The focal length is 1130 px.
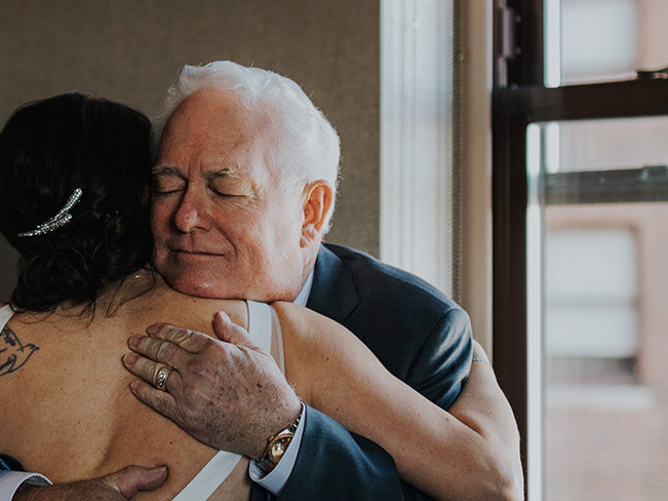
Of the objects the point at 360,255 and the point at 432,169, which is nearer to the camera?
the point at 360,255

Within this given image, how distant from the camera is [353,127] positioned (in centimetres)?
189

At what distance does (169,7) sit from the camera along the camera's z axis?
206 centimetres

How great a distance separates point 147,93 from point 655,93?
88cm

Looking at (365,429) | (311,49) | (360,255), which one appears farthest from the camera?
(311,49)

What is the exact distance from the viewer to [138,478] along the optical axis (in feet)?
4.03

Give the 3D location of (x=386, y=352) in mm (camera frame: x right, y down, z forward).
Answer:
(63, 128, 1424)

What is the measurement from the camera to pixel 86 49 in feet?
7.01

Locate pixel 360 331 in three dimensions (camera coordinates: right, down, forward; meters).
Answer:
(0.03, 0.10, 1.45)

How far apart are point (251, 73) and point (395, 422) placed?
1.64 feet

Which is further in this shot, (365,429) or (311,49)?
(311,49)

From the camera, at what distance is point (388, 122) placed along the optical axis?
1899 mm

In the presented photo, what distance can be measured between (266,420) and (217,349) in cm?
9

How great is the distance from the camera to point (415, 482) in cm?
130

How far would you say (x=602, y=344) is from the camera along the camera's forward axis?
206 centimetres

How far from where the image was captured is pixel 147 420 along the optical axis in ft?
4.16

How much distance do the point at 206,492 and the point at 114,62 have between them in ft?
3.57

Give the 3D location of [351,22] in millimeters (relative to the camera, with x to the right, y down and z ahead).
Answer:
(25, -376, 1920)

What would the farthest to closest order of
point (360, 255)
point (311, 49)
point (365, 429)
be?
1. point (311, 49)
2. point (360, 255)
3. point (365, 429)

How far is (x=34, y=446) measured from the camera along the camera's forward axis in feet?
4.32

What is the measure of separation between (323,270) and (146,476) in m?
0.42

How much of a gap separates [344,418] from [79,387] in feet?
1.02

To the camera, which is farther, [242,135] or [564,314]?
[564,314]
